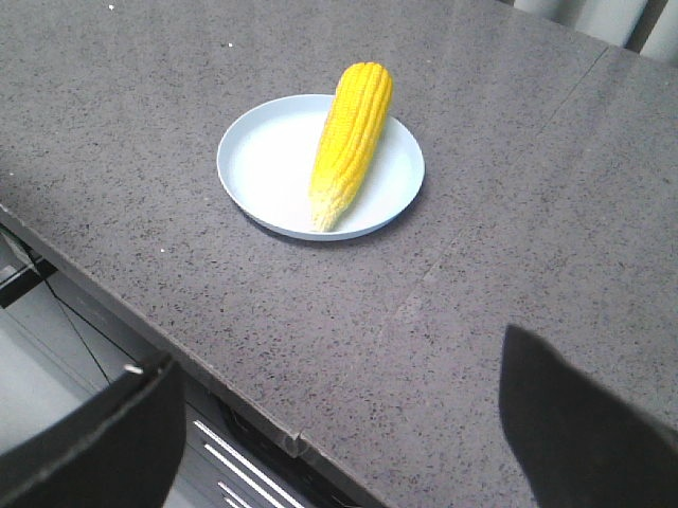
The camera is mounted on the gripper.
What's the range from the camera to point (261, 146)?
19 inches

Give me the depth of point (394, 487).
12 inches

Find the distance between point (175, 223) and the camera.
17 inches

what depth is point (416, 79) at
23 inches

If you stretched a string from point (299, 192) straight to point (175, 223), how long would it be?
4 inches

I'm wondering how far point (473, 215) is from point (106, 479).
16 inches

